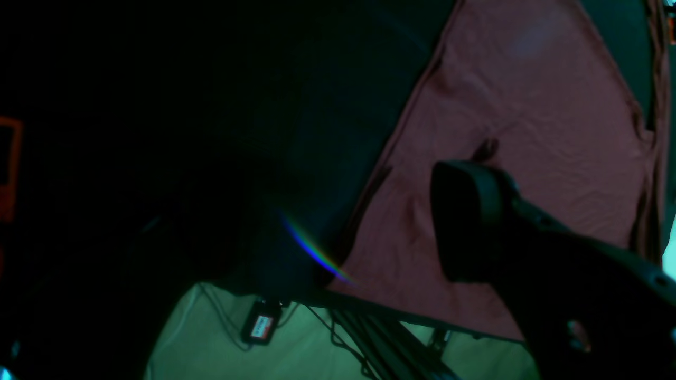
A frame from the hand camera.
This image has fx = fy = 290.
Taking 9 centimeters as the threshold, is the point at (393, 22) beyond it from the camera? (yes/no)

yes

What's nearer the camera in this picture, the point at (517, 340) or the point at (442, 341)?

the point at (517, 340)

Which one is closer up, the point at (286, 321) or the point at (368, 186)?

the point at (368, 186)

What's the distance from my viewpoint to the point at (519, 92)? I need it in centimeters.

30.6 centimeters

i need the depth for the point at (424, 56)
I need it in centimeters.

24.3 centimeters

